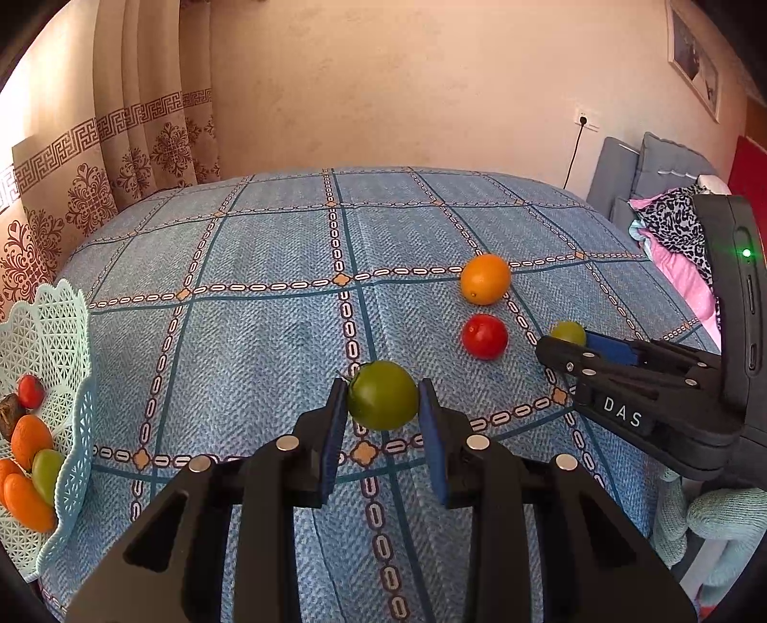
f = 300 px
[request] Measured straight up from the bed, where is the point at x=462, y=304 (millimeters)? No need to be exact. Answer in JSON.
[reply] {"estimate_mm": 0}
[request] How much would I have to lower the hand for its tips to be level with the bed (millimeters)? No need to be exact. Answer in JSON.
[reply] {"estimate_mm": 24}
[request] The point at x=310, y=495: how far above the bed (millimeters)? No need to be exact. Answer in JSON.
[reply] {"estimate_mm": 60}
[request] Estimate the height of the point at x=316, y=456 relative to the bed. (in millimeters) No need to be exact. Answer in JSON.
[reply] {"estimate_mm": 57}
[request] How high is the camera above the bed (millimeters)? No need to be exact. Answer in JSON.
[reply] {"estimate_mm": 141}
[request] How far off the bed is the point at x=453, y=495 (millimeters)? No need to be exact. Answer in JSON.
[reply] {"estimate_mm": 65}
